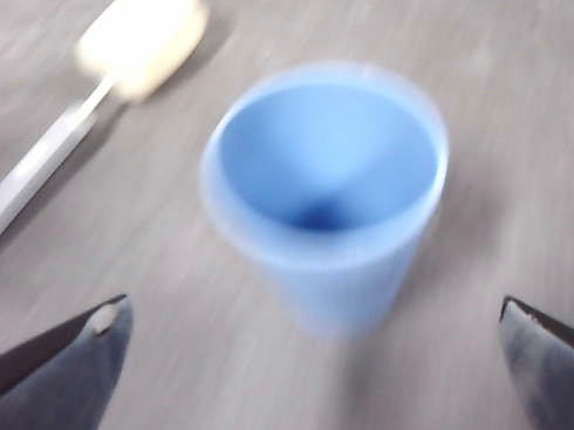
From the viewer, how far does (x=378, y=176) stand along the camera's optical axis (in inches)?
8.68

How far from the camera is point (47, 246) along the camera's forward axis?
304 millimetres

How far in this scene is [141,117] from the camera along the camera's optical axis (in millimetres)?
349

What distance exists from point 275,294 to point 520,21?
25.1 cm

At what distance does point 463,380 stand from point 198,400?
0.393 feet

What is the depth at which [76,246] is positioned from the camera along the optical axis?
0.301 metres

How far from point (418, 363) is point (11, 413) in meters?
0.187

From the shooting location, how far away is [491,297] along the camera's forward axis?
0.824 ft

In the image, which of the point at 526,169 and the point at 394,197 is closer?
the point at 394,197

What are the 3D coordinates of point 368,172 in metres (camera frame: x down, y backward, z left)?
(-0.018, -0.222, -0.035)

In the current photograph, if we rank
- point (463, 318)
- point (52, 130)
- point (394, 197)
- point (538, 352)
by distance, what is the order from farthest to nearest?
point (52, 130), point (463, 318), point (394, 197), point (538, 352)

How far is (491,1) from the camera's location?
1.199ft

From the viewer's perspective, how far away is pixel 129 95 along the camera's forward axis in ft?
1.154

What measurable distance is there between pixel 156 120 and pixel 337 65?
0.410ft

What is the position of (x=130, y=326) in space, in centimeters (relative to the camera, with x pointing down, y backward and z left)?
(2.7, -12.9, 3.7)

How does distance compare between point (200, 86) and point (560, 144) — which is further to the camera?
point (200, 86)

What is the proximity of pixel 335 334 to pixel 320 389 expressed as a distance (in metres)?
0.026

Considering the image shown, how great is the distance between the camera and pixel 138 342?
0.265m

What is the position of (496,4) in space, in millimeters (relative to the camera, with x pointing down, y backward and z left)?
(-149, -363, -147)

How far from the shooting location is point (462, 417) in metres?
0.225

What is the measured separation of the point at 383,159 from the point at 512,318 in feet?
0.337

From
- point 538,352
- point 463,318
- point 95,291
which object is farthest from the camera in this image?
point 95,291

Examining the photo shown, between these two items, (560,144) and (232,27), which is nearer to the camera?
(560,144)
